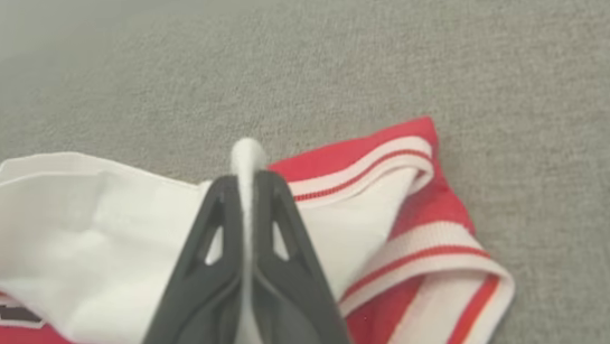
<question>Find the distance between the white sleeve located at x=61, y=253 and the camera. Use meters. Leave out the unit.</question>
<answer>0.131</answer>
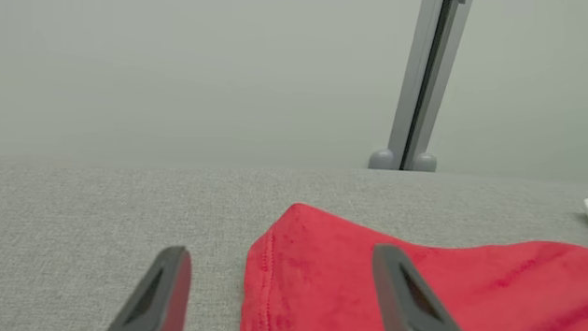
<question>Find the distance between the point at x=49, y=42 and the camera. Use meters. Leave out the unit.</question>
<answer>0.676</answer>
